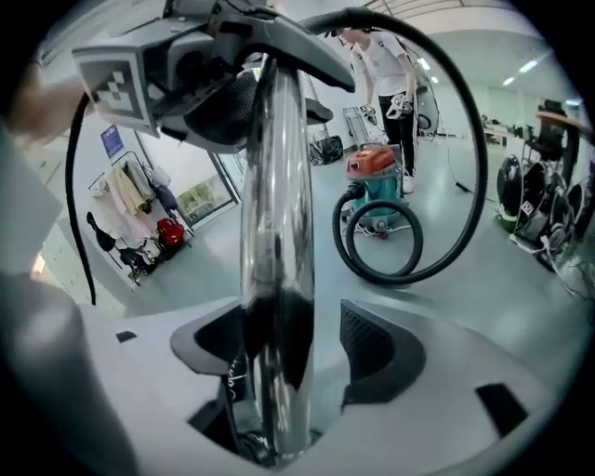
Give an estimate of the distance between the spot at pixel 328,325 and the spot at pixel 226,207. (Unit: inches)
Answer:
Roughly 98.4 in.
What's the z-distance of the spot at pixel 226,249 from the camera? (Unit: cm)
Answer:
Its depth is about 123.0 cm.
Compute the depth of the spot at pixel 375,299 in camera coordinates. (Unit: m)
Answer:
Around 0.490 m.
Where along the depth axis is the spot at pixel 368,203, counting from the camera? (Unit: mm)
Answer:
The camera is 515 mm from the spot at pixel 368,203.
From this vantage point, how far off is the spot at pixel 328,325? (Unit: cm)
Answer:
The depth is 47.6 cm.
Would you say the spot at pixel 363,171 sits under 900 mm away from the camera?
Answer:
Yes
